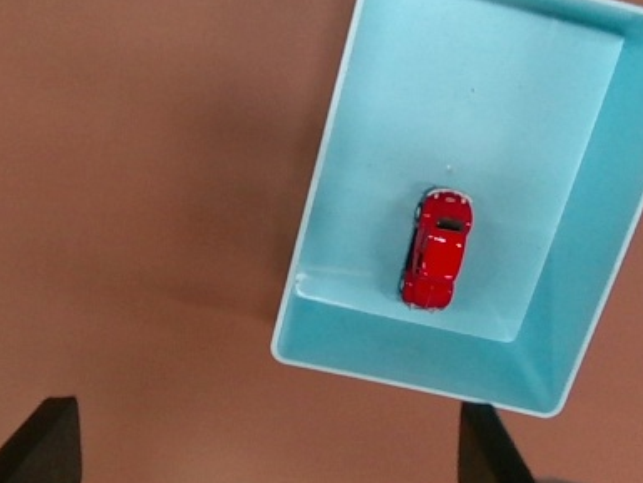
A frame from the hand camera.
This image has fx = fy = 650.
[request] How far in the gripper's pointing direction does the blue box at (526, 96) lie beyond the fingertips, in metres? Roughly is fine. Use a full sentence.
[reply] The along-axis distance from the fingertips to the blue box at (526, 96) works out to 0.39 metres.
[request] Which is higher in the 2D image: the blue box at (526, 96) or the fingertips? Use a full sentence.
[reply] The blue box at (526, 96) is higher in the 2D image.
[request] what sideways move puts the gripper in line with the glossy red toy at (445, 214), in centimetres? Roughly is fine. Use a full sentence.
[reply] Seen from the wrist camera, the glossy red toy at (445, 214) is offset from the fingertips by 12 centimetres right.
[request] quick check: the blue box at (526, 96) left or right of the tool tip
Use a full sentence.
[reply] To bring the tool in line with the blue box at (526, 96), nudge it right.
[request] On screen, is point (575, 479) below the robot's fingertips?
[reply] Yes.
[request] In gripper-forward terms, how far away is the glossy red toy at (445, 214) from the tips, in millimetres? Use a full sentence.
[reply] The remaining forward travel before the fingers are even with the glossy red toy at (445, 214) is 375 millimetres.
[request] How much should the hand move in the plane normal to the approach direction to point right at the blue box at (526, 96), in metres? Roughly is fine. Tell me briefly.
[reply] Shift 0.19 metres right and 0.09 metres up.
